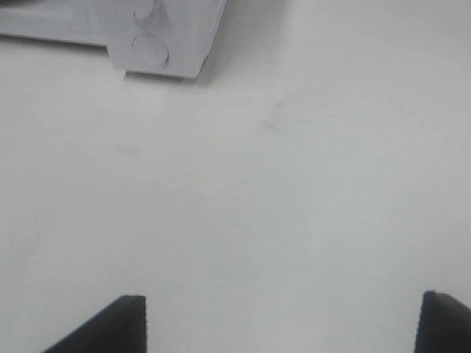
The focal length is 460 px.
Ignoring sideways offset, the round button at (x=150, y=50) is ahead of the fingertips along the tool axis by 399 mm.
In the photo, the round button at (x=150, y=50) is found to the left of the gripper.
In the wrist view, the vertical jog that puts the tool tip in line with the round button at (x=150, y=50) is 50 mm up.
